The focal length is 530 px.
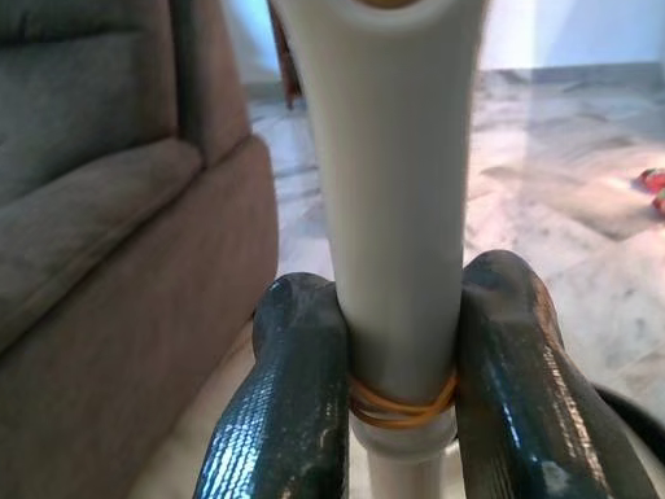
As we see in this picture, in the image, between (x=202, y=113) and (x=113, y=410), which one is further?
(x=202, y=113)

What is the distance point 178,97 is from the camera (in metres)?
0.955

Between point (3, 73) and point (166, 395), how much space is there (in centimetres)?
60.2

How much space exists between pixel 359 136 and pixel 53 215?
83.4 cm

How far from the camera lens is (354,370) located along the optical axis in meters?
0.085

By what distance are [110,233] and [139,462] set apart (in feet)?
1.249

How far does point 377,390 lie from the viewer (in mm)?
86

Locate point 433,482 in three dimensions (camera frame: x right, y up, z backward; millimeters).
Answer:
(22, -50, -110)

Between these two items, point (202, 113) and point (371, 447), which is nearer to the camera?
point (371, 447)

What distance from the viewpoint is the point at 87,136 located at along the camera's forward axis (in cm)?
88.3

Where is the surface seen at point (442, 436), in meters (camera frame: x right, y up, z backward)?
(0.020, -0.034, -0.093)

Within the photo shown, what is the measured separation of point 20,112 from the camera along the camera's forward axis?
0.900m

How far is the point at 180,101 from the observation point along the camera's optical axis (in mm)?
957

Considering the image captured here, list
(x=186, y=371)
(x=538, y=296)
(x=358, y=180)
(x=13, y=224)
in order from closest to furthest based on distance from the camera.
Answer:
(x=358, y=180) < (x=538, y=296) < (x=13, y=224) < (x=186, y=371)

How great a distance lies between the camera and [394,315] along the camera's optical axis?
79 mm

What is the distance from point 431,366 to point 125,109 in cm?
90.3

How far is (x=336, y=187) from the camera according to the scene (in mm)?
70

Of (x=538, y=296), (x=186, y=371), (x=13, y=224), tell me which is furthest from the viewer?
(x=186, y=371)

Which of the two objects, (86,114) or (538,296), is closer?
(538,296)

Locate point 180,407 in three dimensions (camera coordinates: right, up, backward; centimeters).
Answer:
(-27.6, -28.8, -96.5)

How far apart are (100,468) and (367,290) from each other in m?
0.866

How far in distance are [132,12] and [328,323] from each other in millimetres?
920

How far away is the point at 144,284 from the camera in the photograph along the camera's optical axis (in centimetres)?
84.4
